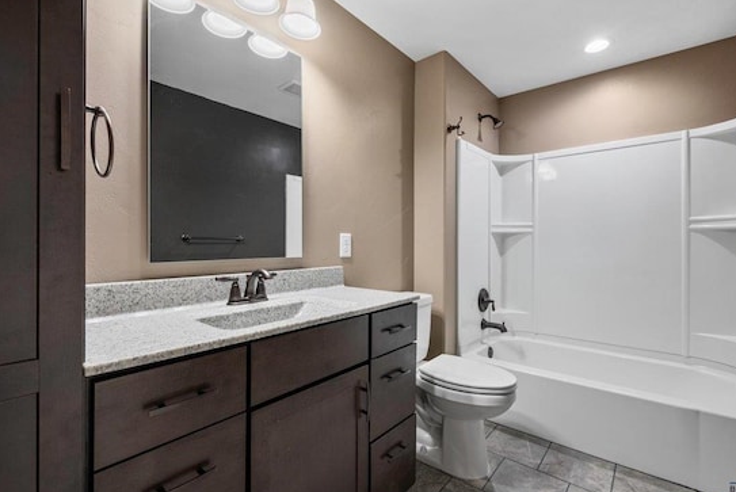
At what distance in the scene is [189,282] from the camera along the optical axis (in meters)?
1.38

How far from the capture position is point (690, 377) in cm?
225

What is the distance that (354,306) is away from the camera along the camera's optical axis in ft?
4.40

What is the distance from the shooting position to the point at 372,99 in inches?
86.4

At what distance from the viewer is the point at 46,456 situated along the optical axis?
0.69 metres

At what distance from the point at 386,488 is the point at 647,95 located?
9.85 ft

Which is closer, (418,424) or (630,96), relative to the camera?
(418,424)

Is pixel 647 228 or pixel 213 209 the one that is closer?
pixel 213 209

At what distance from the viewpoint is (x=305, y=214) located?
183 cm

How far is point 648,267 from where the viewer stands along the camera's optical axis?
8.01 feet

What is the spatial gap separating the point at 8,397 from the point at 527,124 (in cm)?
340

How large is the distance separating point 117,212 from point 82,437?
755 millimetres

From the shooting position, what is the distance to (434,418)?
6.60 feet

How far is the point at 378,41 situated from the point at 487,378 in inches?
81.3

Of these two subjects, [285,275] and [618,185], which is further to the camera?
[618,185]

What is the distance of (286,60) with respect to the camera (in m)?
1.71

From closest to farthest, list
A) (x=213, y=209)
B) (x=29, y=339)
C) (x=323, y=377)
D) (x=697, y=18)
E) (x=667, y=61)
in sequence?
(x=29, y=339) → (x=323, y=377) → (x=213, y=209) → (x=697, y=18) → (x=667, y=61)

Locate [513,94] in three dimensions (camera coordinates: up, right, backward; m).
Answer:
(1.36, 1.30, -3.14)

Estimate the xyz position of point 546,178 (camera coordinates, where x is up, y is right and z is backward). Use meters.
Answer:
(0.56, 1.46, -2.87)

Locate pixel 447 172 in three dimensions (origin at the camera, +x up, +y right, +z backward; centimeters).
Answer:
(50, 55, -242)

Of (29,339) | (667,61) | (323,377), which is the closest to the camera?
(29,339)

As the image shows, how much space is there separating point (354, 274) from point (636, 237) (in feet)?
6.66

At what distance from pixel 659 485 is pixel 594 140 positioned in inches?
88.9
